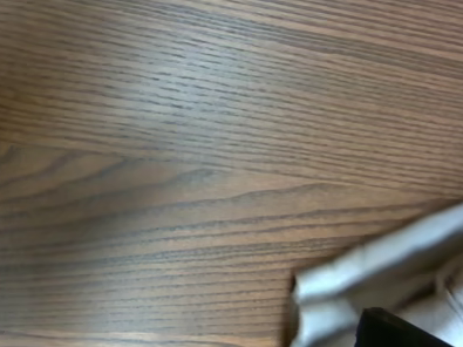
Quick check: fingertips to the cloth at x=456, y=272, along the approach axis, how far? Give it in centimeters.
about 16.0 cm
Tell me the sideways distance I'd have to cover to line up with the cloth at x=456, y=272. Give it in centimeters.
right 21.4 cm
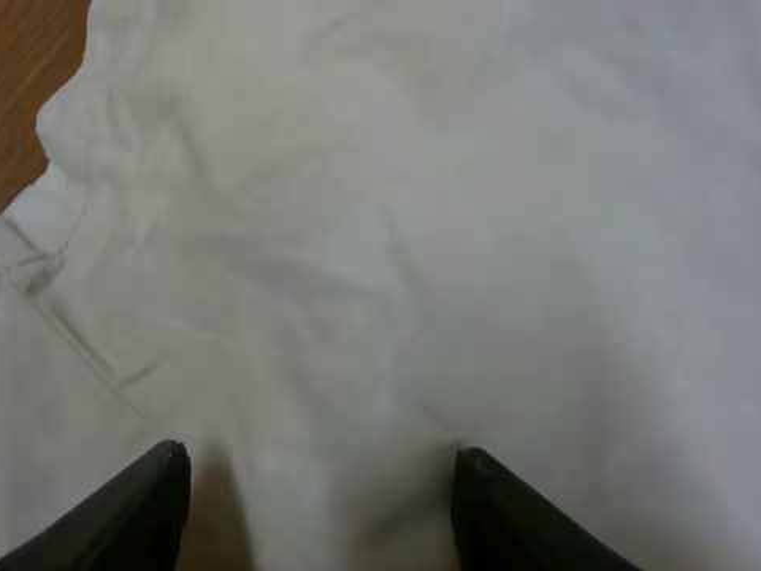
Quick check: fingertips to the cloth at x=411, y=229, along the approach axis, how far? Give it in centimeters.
about 4.3 cm
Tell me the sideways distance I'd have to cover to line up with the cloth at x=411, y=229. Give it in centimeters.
right 2.1 cm
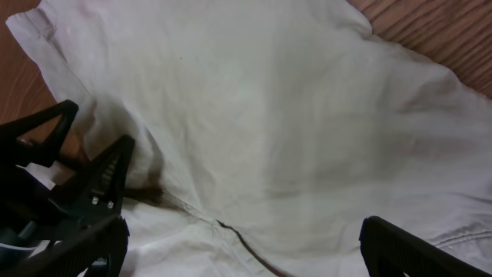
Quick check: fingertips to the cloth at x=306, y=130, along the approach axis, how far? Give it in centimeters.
about 13.7 cm
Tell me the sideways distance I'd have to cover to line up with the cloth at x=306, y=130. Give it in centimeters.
right 5.6 cm
